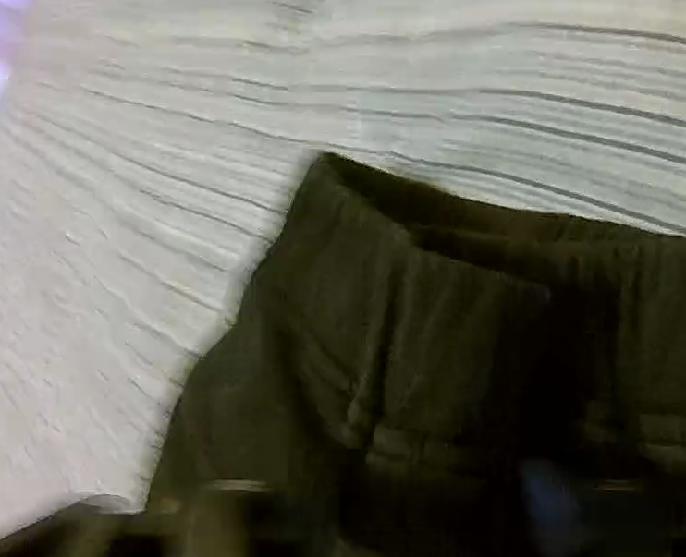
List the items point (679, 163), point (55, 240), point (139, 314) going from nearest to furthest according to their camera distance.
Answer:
1. point (679, 163)
2. point (139, 314)
3. point (55, 240)

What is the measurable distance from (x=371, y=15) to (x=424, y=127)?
0.260 ft

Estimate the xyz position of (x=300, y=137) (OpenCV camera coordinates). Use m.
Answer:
(-0.020, -0.066, 0.320)

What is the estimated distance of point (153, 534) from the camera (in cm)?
8.3

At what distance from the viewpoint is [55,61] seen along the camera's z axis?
2.356ft

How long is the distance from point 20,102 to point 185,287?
599 millimetres

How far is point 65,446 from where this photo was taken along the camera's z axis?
1.538ft

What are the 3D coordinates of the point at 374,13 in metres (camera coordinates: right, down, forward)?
(0.012, -0.121, 0.298)

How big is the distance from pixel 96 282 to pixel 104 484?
0.471ft

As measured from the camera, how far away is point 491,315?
125 millimetres

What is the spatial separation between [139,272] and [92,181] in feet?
0.460

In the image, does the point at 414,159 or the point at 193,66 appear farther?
the point at 193,66

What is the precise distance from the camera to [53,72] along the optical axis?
710 mm

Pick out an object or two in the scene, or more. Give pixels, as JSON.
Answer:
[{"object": "elastic waistband", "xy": [558, 242]}]

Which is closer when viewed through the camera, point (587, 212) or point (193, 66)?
point (587, 212)

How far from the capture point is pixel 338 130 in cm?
29.8

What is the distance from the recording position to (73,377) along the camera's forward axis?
475mm

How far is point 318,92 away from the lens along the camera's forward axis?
0.319m
